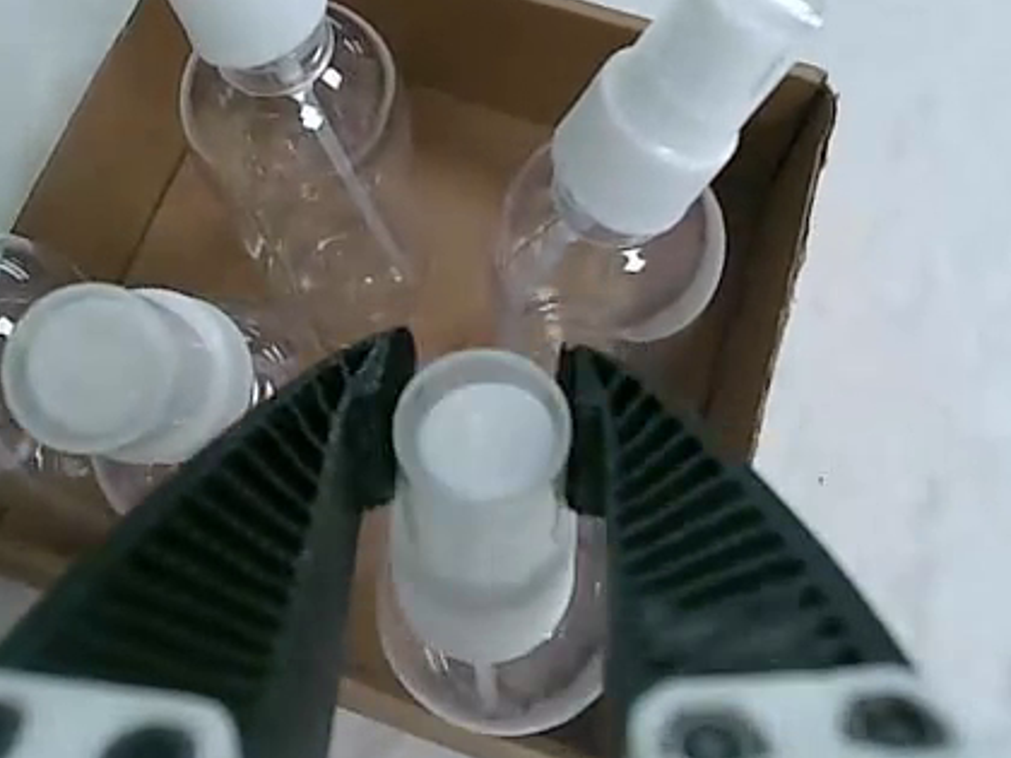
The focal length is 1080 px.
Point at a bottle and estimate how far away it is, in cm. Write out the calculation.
Location: (294, 126)
Edges: (187, 69), (356, 13)
Size in pixels = √((356 − 187)² + (69 − 13)²) = 178 px
Real size ≈ 3.1 cm
Distance = focal length × real size / size in pixels = 1080 × 3.1 / 178 = 18.8 cm
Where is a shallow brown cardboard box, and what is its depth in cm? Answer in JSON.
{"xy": [494, 54], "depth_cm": 27.0}
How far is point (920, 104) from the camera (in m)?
0.297
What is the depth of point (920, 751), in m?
0.075
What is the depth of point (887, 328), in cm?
27.1
